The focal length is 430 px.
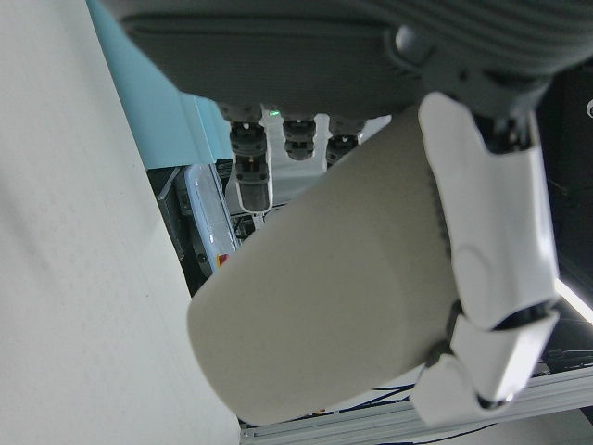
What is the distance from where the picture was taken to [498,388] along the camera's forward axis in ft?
0.281

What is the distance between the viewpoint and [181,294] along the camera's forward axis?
1.955ft

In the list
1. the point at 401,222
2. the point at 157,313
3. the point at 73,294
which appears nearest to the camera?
the point at 401,222

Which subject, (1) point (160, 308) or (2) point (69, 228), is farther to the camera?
(1) point (160, 308)

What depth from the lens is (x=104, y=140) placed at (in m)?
0.453

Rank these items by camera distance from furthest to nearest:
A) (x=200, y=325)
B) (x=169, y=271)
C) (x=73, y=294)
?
(x=169, y=271), (x=73, y=294), (x=200, y=325)

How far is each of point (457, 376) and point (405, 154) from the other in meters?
0.052

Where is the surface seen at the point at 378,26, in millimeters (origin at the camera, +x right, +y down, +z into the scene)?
(14, -33, 73)

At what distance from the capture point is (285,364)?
0.391 feet

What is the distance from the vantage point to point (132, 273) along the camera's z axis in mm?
458

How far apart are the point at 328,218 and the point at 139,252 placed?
42.3 centimetres

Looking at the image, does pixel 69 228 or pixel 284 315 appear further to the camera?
pixel 69 228

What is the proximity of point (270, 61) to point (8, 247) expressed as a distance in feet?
0.914

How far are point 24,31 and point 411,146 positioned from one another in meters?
0.375

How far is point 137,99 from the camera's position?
52.6 cm

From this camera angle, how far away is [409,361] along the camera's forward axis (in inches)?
4.32

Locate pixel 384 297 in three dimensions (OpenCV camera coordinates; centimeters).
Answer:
(2.1, 1.9, 10.5)

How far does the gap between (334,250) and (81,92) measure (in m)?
0.408

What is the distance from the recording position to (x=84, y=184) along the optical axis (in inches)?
15.56

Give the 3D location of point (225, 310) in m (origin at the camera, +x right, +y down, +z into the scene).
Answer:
(-0.021, 0.026, 0.126)

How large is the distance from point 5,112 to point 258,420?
0.976ft

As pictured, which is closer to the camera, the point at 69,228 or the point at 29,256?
the point at 29,256

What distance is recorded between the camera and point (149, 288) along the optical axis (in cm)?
49.4
